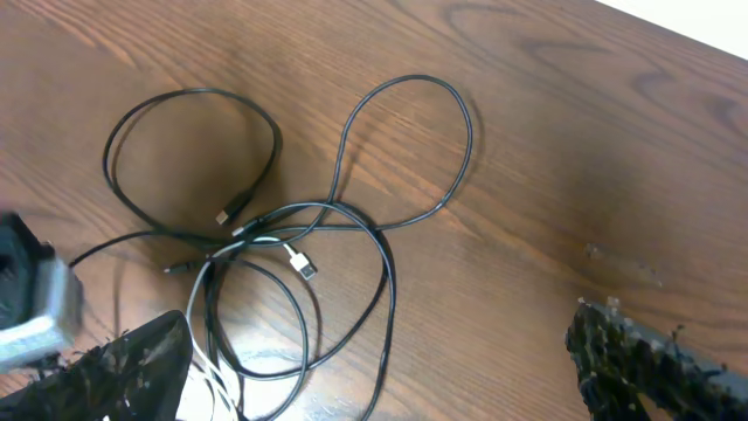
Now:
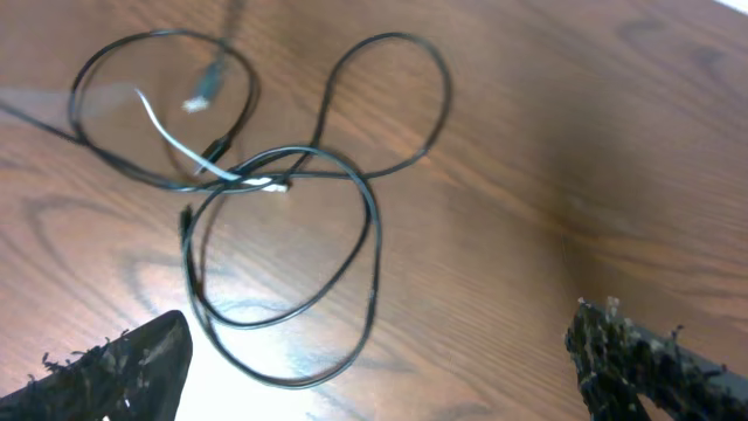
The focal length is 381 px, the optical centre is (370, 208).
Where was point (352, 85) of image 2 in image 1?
[370, 137]
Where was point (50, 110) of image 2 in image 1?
[88, 163]
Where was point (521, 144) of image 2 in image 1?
[537, 194]
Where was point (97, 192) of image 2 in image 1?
[127, 242]
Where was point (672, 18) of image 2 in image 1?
[683, 69]
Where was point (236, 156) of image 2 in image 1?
[259, 208]
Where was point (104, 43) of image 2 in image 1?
[140, 102]
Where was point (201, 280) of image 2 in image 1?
[221, 329]
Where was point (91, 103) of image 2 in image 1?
[125, 157]
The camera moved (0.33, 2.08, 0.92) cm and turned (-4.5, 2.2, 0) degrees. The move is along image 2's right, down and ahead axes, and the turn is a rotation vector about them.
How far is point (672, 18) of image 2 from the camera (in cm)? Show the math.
Match in image 1: (683, 69)
Lens distortion: small
Corrected for the turn = (683, 69) rotated by (4.5, -2.2, 0) degrees = (669, 39)
Shift in y = 39 - 18 = 21 px
Pixels from centre = 39 - 208 = -169 px
Depth = (focal length * move down - pixels from centre * move ahead) / shift = (381 * 2.08 - (-169) * 0.92) / 21 = (792.48 - (-155.48)) / 21 = 947.96 / 21 = 45.1 cm
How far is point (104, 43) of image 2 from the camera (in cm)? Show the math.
Match in image 1: (140, 102)
Lens distortion: small
Corrected for the turn = (140, 102) rotated by (4.5, -2.2, 0) degrees = (113, 66)
Shift in y = 66 - 43 = 23 px
Pixels from centre = 66 - 208 = -142 px
Depth = (focal length * move down - pixels from centre * move ahead) / shift = (381 * 2.08 - (-142) * 0.92) / 23 = (792.48 - (-130.64)) / 23 = 923.12 / 23 = 40.1 cm
